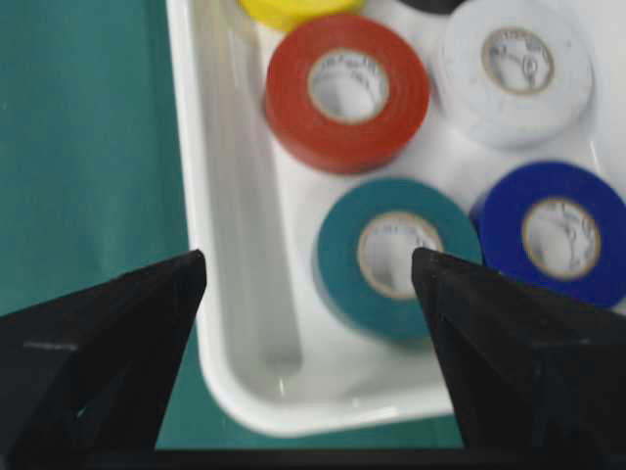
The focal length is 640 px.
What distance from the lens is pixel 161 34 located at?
0.995 feet

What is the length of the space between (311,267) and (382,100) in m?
0.082

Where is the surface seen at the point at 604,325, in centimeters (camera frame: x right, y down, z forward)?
(4.4, 1.2, 9.5)

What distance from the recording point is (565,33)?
31.2cm

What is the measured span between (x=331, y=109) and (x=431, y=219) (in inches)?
2.63

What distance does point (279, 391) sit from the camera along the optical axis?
9.68 inches

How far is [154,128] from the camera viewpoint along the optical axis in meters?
0.290

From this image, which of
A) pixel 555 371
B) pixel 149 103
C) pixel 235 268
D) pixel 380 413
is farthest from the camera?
pixel 149 103

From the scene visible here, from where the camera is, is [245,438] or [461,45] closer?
[245,438]

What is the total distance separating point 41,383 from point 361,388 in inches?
7.04

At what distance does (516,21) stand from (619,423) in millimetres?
273

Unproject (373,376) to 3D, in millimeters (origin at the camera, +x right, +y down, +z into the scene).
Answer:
(27, 55, 264)

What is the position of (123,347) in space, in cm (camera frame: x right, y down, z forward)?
(-3.1, 1.7, 10.6)

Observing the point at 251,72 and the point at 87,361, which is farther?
the point at 251,72

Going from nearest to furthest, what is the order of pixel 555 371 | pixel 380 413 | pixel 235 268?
pixel 555 371, pixel 380 413, pixel 235 268

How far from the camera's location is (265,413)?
223 millimetres

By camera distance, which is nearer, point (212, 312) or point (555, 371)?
point (555, 371)

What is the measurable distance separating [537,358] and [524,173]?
214 mm

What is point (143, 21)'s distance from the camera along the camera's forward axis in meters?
0.304

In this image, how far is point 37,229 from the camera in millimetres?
271

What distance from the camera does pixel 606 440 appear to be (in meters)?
0.077

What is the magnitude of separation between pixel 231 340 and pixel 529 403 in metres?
0.152

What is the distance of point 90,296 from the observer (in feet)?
0.373
